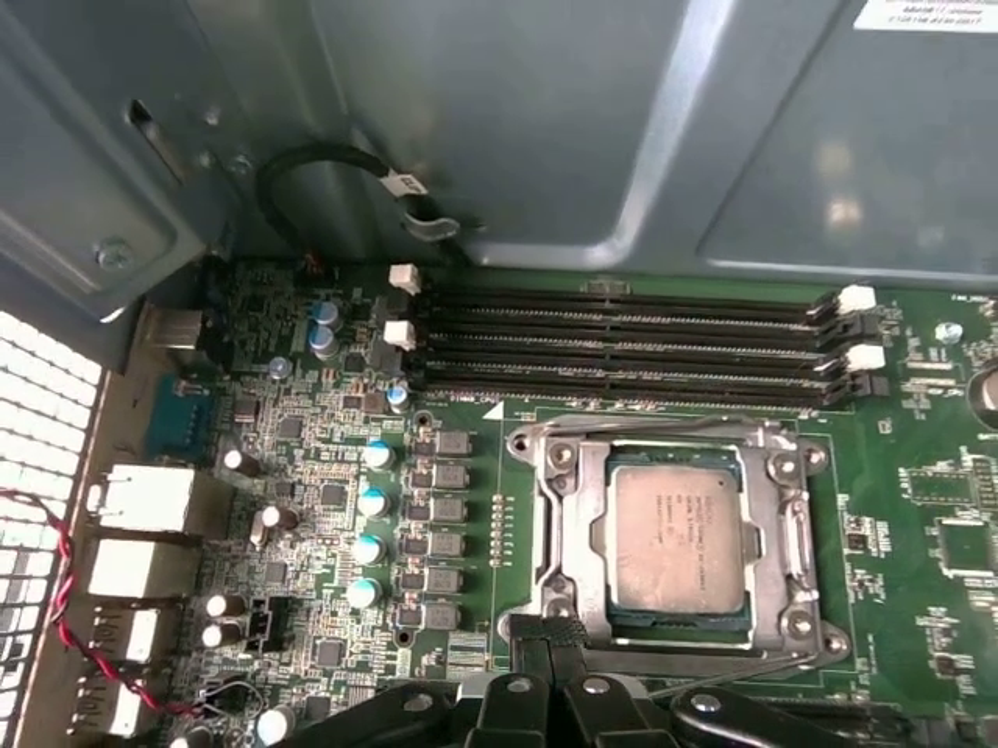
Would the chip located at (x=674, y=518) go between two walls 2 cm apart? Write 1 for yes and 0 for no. 0
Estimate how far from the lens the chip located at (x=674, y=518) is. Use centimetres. About 18 cm.
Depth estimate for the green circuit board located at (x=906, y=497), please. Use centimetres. About 19 cm.
